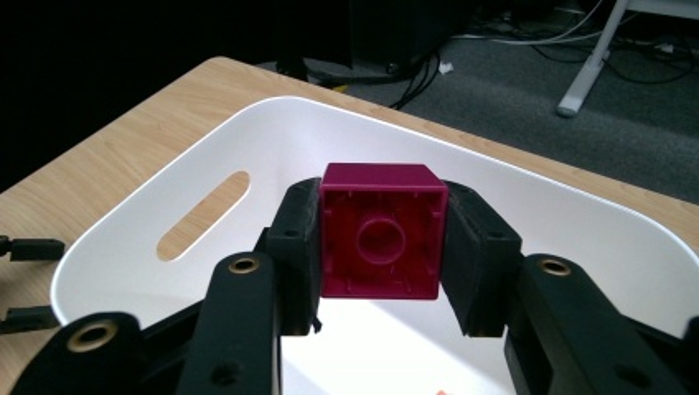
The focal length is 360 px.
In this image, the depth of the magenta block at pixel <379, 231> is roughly 0.098 metres.
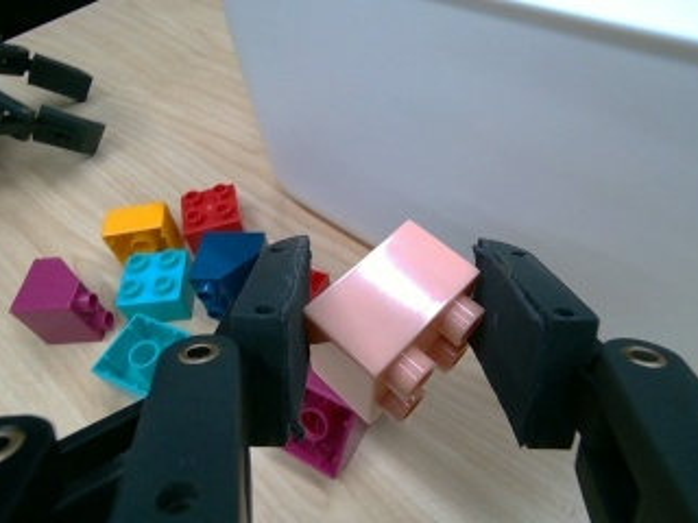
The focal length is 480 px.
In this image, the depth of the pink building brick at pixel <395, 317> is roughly 0.094 metres.
